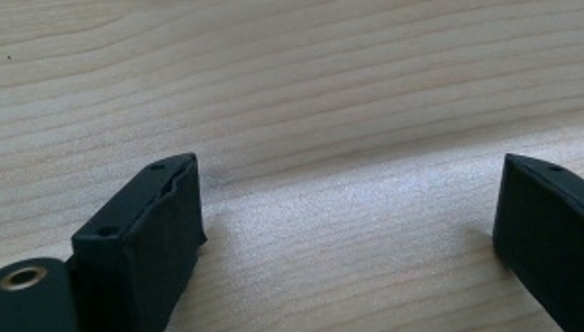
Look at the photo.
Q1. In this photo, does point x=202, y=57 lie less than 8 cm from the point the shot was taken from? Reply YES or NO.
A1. NO

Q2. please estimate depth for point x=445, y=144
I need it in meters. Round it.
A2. 0.12

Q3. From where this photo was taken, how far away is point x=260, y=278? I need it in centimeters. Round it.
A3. 10

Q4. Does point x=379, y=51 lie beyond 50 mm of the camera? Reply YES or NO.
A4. YES

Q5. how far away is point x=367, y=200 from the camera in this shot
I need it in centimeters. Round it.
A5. 11

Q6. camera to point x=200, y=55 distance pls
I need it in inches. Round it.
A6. 5

